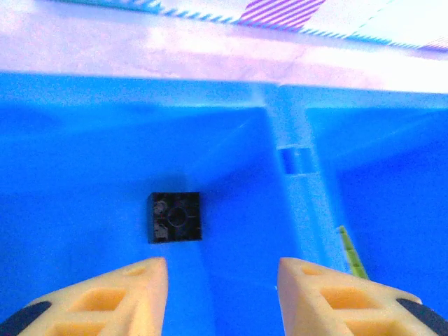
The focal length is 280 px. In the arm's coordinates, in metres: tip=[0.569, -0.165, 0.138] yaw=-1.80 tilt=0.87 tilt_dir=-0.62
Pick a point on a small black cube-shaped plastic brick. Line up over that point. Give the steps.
Small black cube-shaped plastic brick: pixel (173, 211)
Going straight down, the gripper lands at: (156, 268)
Gap right in the picture ≈ 0.006 m
Gap up in the picture ≈ 0.037 m
Picture right, in the arm's axes = (cos(yaw), sin(yaw)) = (cos(-1.80), sin(-1.80)) = (-0.227, -0.974)
Picture up, in the arm's axes = (-sin(yaw), cos(yaw)) = (0.974, -0.227)
Move = gap right × picture right + gap up × picture up = 0.006 × (-0.227, -0.974) + 0.037 × (0.974, -0.227) = (0.035, -0.014) m
Goal = tip + move = (0.569, -0.165) + (0.035, -0.014) = (0.604, -0.179) m
Length of the move = √(0.035² + (-0.014)²) = 0.038 m
Lined up already (within 0.02 m)? 0.038 ≥ 0.02, so no
